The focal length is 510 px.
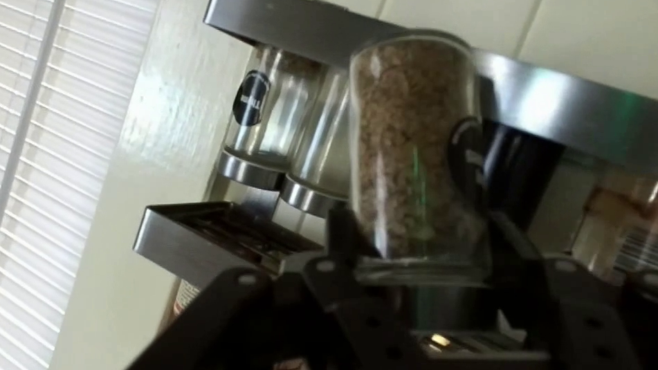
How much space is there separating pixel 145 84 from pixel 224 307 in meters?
0.289

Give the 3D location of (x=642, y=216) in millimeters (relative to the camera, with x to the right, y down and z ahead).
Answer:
(118, 12, 194)

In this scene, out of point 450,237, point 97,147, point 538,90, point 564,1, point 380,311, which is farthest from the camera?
point 97,147

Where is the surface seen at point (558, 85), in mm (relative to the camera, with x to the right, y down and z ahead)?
(87, -38, 194)

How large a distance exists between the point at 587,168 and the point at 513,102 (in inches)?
3.69

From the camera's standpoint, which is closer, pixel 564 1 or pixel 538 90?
pixel 538 90

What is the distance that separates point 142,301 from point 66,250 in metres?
0.224

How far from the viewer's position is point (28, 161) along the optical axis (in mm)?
547

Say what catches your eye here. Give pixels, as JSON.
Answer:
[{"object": "glass bottle", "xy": [417, 140]}]

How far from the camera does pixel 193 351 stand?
0.306 feet

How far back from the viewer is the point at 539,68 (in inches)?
7.73

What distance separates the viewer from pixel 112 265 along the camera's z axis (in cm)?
36.8

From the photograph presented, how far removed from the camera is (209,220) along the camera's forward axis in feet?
0.993

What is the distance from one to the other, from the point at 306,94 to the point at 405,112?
0.488 feet

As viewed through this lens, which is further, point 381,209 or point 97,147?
point 97,147

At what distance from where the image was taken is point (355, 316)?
98 millimetres

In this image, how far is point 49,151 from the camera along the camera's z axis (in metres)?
0.535

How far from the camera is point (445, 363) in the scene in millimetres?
93
